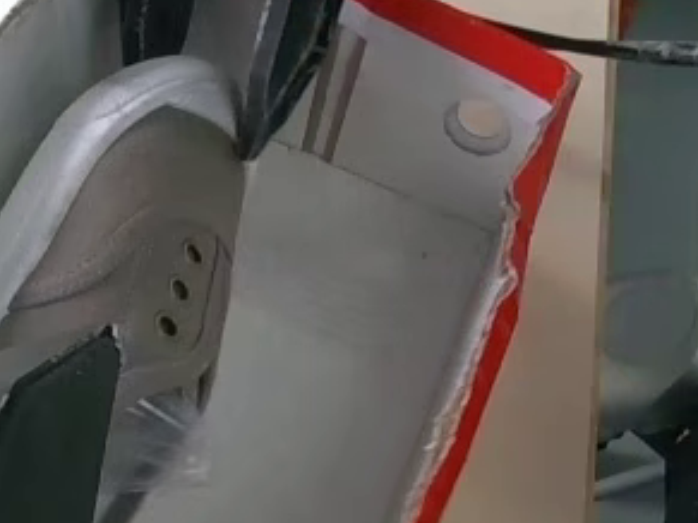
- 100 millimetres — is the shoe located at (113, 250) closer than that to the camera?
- No.
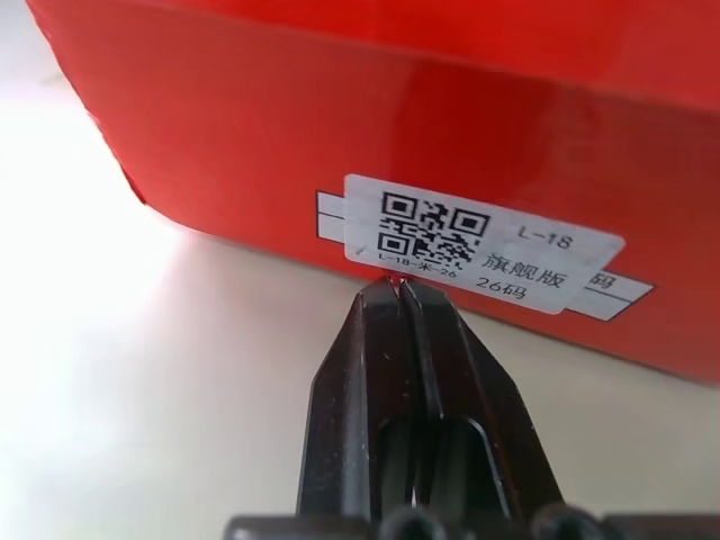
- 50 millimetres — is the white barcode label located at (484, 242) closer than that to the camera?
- No.
